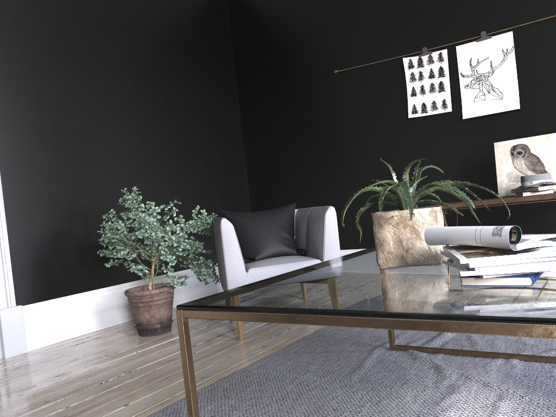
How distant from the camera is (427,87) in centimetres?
440

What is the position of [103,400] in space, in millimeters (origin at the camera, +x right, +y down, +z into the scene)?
(-829, 868, 2293)

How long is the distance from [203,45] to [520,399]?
4664 mm

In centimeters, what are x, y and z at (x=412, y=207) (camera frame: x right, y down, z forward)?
(40, -3, 141)

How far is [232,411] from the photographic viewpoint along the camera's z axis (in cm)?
197

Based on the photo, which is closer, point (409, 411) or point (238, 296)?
point (238, 296)

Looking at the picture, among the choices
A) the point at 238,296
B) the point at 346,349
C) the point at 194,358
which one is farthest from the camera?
the point at 194,358

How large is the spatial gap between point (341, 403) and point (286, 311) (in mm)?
970

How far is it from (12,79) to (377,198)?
3.30 metres

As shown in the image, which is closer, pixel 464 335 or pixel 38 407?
pixel 38 407

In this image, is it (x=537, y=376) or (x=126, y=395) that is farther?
(x=126, y=395)

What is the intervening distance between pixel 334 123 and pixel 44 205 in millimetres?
2845

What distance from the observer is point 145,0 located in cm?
466

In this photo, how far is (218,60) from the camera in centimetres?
546

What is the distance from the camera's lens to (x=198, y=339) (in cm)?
327

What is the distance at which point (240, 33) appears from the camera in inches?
221

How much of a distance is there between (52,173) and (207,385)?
2316 mm

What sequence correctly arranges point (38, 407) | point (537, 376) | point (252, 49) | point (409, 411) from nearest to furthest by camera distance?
point (409, 411) → point (537, 376) → point (38, 407) → point (252, 49)

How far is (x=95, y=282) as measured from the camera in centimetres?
398

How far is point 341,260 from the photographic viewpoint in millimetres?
2035

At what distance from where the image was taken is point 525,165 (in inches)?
146

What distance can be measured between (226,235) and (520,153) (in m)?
2.39

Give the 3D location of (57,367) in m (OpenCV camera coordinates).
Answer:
(-1.36, 0.92, 2.96)
